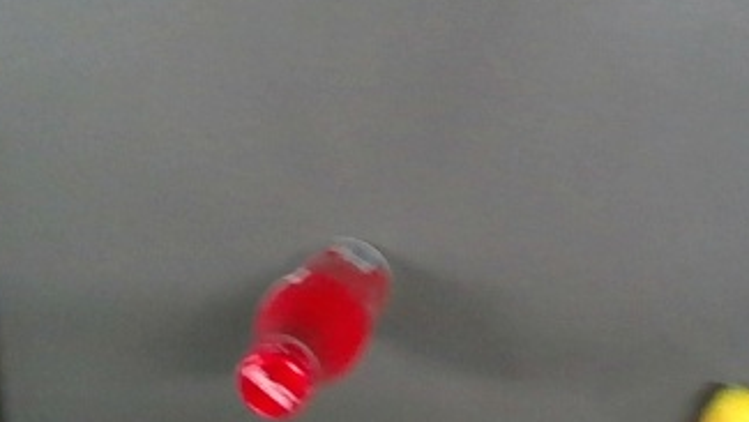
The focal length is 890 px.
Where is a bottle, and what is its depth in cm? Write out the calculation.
Position in the image: (319, 312)
Opposite edges: (271, 288), (351, 368)
Size in pixels = sqrt((351 - 271)^2 + (368 - 288)^2) = 113 px
Real size: about 5.3 cm
Depth = focal length * real size / size in pixels = 890 * 5.3 / 113 = 41.7 cm
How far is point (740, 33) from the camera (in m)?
0.500
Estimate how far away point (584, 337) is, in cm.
53.3
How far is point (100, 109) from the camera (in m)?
0.512
